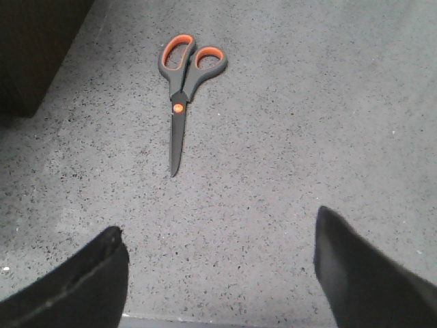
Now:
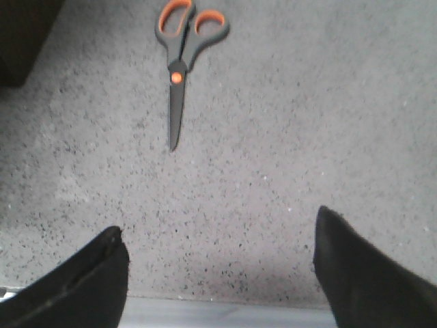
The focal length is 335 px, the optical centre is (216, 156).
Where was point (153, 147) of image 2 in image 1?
[156, 172]
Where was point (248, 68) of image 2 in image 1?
[245, 99]
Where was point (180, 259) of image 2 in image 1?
[180, 281]
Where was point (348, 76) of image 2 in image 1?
[339, 107]
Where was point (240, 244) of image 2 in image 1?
[239, 267]
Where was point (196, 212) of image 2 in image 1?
[196, 235]
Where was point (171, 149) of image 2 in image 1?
[172, 175]
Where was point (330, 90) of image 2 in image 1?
[323, 120]
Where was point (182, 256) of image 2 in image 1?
[182, 278]
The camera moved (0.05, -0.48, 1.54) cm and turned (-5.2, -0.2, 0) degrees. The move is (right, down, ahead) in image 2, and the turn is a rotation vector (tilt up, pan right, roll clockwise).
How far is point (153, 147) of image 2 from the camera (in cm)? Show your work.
Match in image 1: (156, 172)
Lens distortion: small
Without the rotation = (156, 172) rotated by (5.2, 0.2, 0) degrees = (157, 142)
Parallax in y = 142 - 147 = -5 px, too small to triangulate
Depth by eye ≈ 29.6 cm
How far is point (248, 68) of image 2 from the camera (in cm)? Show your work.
Match in image 1: (245, 99)
Lens distortion: small
Without the rotation = (245, 99) rotated by (5.2, 0.2, 0) degrees = (247, 67)
Parallax in x = 247 - 248 = -1 px, too small to triangulate
Depth by eye ≈ 35.4 cm
